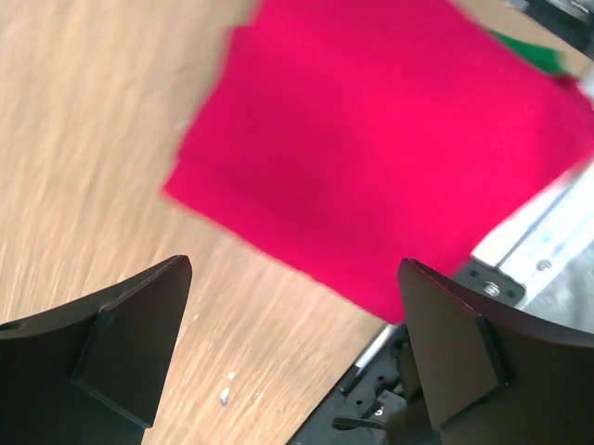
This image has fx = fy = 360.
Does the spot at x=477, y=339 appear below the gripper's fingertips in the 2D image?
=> yes
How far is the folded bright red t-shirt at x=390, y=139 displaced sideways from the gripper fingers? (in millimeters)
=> right 68 mm
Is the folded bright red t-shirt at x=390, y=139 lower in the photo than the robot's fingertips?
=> no
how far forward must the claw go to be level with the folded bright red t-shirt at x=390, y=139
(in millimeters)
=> 130 mm
